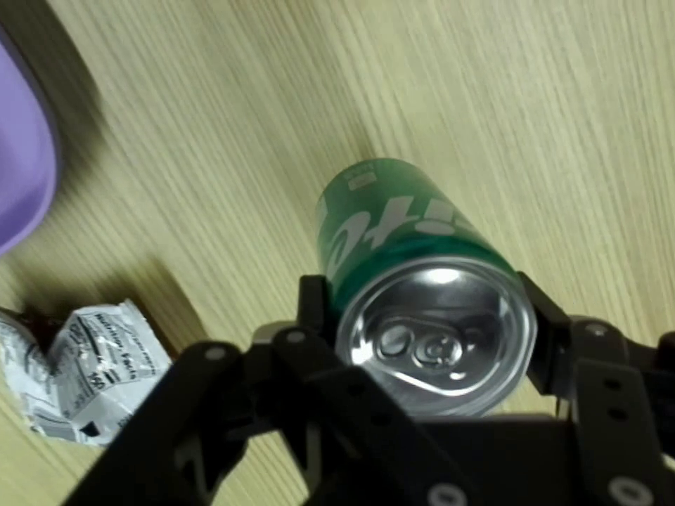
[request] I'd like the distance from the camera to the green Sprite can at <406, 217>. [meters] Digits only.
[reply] 0.156
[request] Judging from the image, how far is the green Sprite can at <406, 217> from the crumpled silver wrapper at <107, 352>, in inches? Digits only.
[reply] 8.4
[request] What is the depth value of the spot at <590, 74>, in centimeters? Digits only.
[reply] 25.3
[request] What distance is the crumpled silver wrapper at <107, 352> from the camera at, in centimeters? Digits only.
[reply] 28.9
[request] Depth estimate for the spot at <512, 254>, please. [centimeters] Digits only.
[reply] 29.6
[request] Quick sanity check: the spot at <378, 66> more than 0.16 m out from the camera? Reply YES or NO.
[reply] YES
